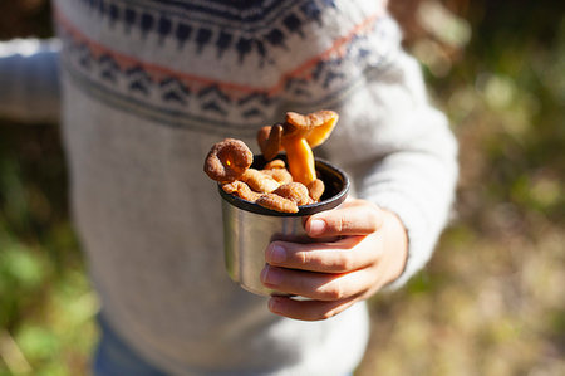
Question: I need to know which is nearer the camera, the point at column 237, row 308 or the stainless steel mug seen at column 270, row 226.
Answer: the stainless steel mug seen at column 270, row 226

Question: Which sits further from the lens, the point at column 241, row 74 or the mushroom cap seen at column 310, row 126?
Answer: the point at column 241, row 74

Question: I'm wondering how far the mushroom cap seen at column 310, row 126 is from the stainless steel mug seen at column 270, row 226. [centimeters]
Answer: 6.1 cm

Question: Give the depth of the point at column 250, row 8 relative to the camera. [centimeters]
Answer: 56.7 cm

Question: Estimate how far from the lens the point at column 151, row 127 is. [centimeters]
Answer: 62.8 cm

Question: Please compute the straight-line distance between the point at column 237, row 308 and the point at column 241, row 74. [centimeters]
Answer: 19.2 cm

